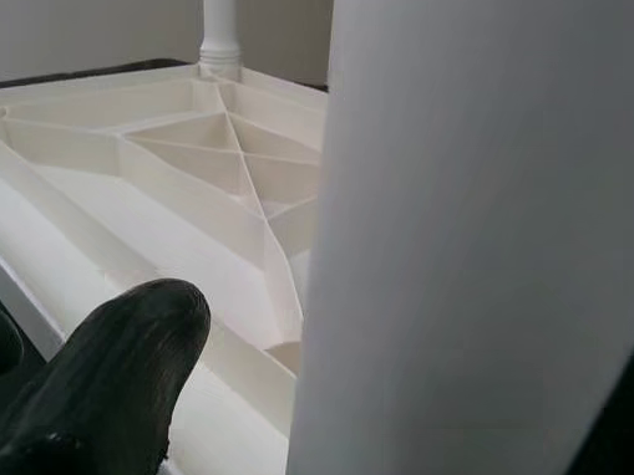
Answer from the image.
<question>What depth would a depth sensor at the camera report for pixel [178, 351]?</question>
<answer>7.7 centimetres from the camera.</answer>
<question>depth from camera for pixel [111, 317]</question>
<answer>It's roughly 7.1 centimetres from the lens.</answer>
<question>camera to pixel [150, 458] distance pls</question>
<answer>Pixel [150, 458] sits about 6.7 centimetres away.</answer>
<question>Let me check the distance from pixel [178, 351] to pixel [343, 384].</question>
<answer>~2.8 centimetres</answer>
